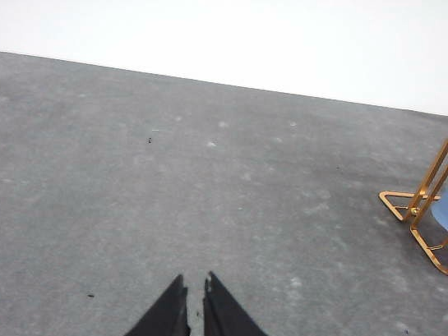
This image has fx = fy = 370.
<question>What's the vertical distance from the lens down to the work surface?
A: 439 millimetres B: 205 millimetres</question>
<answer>B</answer>
